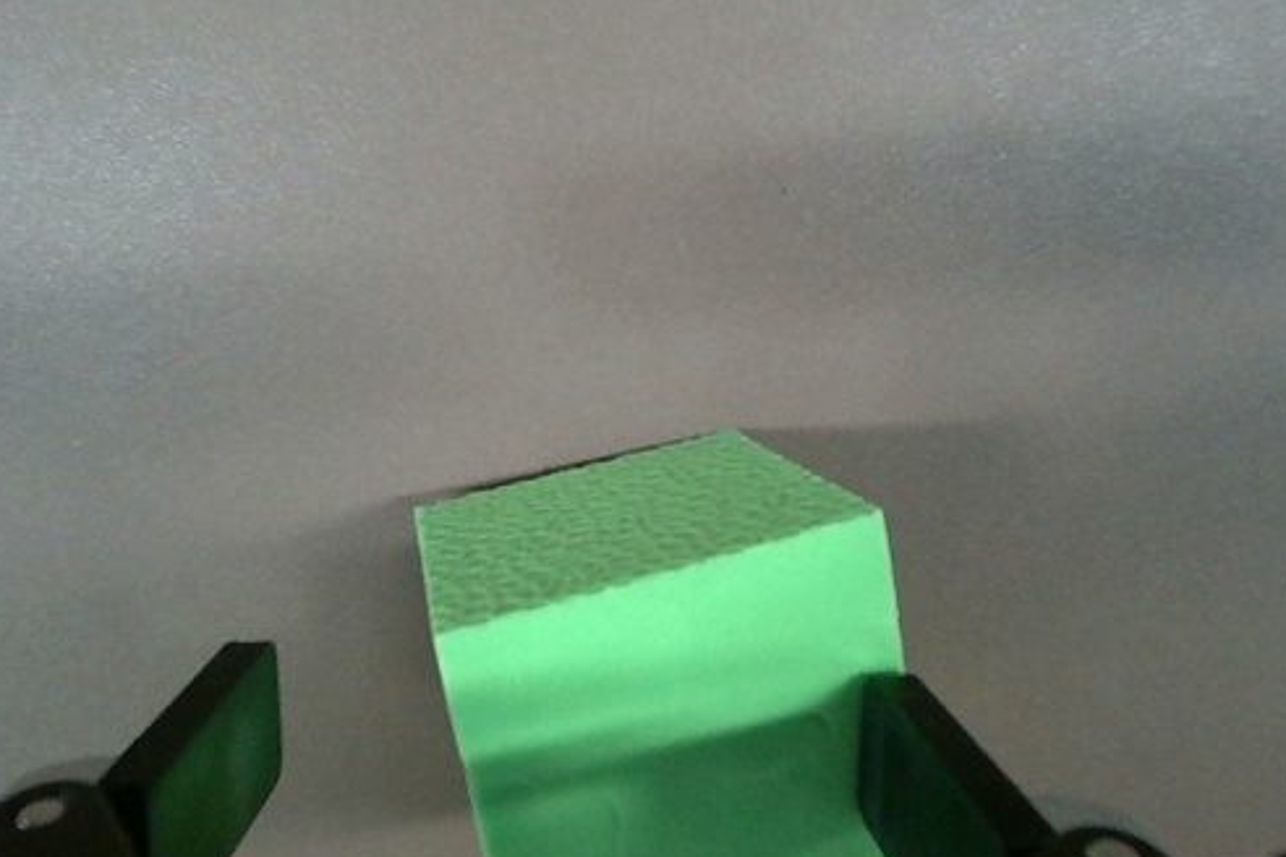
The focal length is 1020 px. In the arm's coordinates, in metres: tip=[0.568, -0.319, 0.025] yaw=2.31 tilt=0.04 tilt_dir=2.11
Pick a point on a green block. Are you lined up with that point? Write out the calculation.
Green block: pixel (665, 623)
Where the gripper would land: (577, 702)
Gap right in the picture ~ 0.013 m
Gap up in the picture ~ 0.026 m
Picture right, in the arm's axes = (cos(yaw), sin(yaw)) = (cos(2.31), sin(2.31)) = (-0.674, 0.739)
Picture up, in the arm's axes = (-sin(yaw), cos(yaw)) = (-0.739, -0.674)
Move = gap right * picture right + gap up * picture up = 0.013 * (-0.674, 0.739) + 0.026 * (-0.739, -0.674) = (-0.028, -0.008) m
New position = tip + move = (0.568, -0.319) + (-0.028, -0.008) = (0.540, -0.327) m
Distance to move = sqrt((-0.028)**2 + (-0.008)**2) = 0.029 m
Lined up (within 0.02 m)? 0.029 >= 0.02, so no
